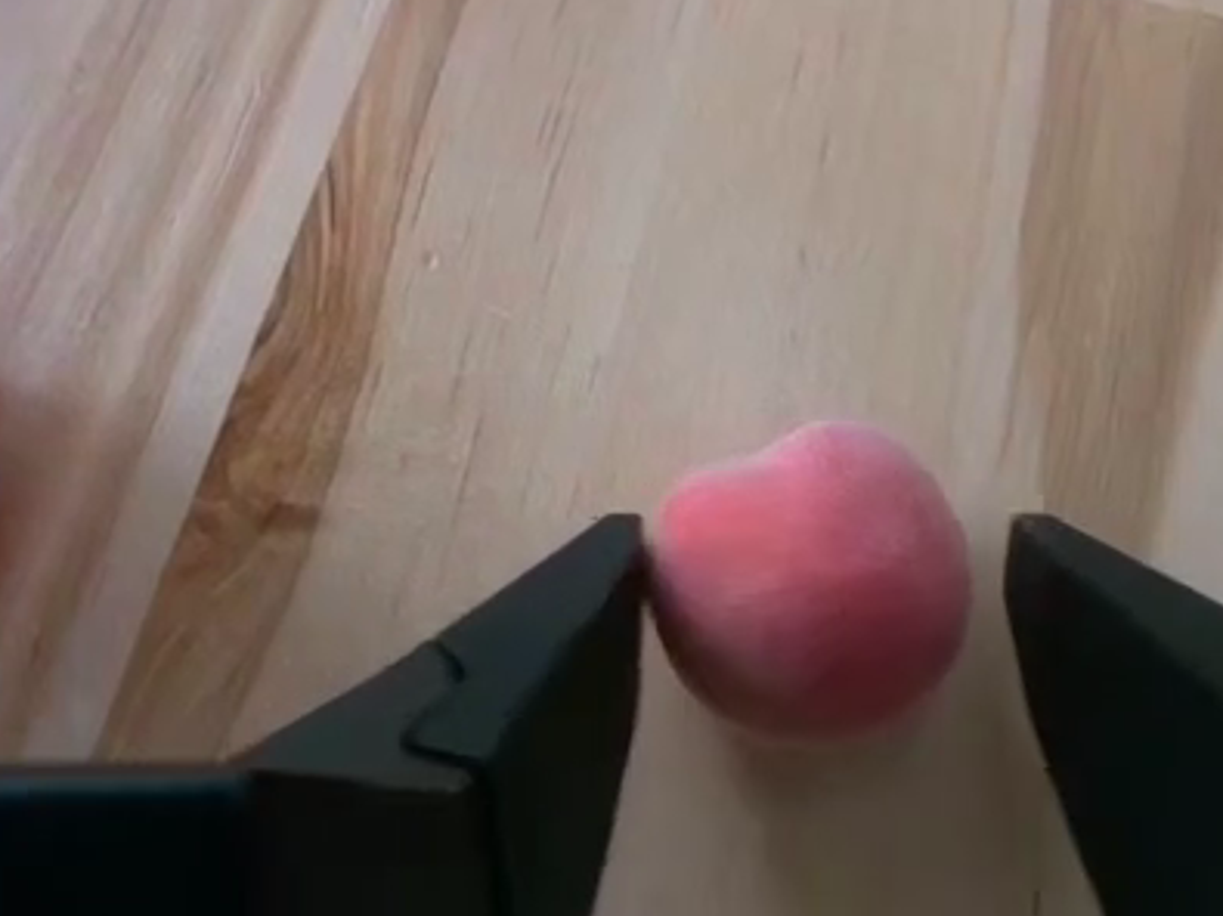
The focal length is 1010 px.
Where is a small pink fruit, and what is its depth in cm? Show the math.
Position in the image: (809, 574)
Edge pixels: (666, 651), (960, 526)
Span in pixels = sqrt((960 - 666)^2 + (651 - 526)^2) = 319 px
Physical span: about 3.4 cm
Distance = focal length * physical span / span in pixels = 1010 * 3.4 / 319 = 10.8 cm
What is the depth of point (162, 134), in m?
0.148
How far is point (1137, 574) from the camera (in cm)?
9.0
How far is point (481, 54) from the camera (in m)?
0.158
